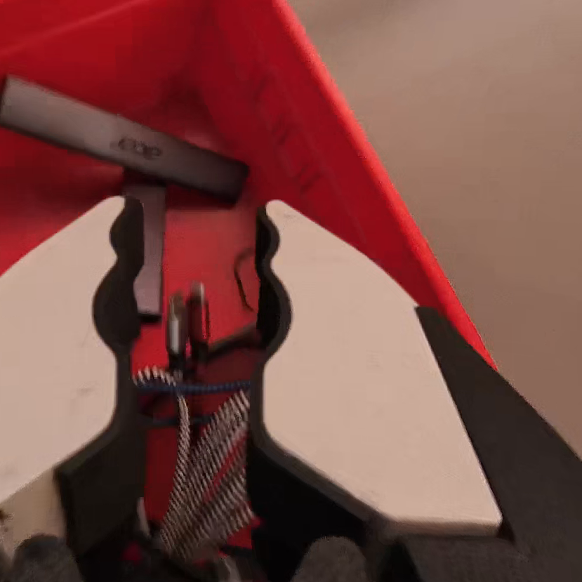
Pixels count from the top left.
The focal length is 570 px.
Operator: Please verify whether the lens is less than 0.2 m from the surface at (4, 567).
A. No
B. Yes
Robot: B
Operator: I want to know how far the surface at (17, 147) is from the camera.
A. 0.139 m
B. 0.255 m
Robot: B
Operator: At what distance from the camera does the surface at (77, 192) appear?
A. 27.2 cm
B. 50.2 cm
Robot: A
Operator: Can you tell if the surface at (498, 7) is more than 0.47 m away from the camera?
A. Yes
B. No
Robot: B
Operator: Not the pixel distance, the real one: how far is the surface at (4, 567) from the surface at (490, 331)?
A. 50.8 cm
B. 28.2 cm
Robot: B
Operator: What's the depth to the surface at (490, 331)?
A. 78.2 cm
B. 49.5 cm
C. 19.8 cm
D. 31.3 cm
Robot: D
